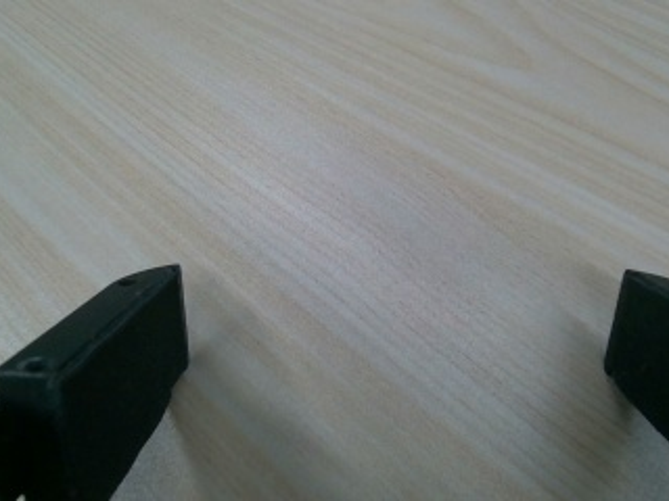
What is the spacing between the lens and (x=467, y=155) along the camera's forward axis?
0.410ft

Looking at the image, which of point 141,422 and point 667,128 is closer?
point 141,422

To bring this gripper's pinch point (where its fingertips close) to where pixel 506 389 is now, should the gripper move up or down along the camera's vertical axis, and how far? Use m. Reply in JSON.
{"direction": "down", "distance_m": 0.024}

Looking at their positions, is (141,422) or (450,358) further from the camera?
(450,358)

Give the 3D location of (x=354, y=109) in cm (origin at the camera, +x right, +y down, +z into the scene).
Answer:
(0.6, -4.2, 13.4)

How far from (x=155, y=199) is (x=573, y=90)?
0.413 ft

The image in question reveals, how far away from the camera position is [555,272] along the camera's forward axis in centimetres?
10.9

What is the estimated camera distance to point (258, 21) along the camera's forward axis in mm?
152

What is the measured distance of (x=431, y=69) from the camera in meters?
0.140

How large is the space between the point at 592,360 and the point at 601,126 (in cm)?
7.1

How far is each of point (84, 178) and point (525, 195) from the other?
0.119 metres

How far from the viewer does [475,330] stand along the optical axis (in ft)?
0.337

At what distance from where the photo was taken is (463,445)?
0.092 m

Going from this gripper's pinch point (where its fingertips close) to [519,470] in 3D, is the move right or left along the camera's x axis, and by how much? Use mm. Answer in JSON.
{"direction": "right", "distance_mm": 24}

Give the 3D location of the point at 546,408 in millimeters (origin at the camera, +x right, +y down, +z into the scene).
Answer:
(45, 34, 95)

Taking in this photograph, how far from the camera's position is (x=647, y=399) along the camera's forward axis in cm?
7.5

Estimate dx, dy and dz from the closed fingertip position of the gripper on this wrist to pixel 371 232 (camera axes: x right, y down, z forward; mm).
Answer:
(-4, -11, 3)

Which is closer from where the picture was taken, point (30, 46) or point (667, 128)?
point (667, 128)

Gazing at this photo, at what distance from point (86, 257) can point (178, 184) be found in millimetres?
29

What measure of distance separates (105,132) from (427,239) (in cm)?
9.6

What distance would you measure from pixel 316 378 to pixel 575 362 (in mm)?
58

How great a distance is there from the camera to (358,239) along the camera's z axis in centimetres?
11.4

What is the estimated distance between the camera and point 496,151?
0.126 meters

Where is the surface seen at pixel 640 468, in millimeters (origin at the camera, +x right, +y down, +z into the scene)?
(62, 44, 89)

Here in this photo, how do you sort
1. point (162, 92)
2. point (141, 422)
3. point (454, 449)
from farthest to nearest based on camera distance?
point (162, 92), point (454, 449), point (141, 422)

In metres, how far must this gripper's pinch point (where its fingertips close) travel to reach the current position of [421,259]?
0.010

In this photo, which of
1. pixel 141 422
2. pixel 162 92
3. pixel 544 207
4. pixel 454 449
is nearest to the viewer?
pixel 141 422
